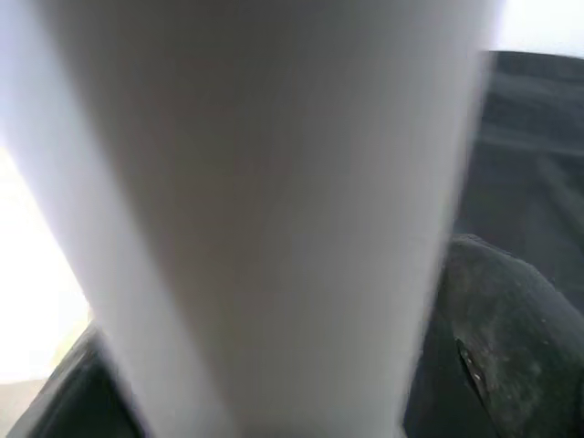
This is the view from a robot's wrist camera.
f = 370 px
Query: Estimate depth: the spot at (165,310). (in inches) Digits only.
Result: 2.9
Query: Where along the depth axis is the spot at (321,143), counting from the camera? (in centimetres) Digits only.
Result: 6.1
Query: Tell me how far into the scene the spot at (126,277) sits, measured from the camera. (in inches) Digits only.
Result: 3.1
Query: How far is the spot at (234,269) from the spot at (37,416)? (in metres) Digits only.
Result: 0.037
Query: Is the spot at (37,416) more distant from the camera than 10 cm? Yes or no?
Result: no
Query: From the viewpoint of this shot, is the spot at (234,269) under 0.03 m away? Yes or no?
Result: no
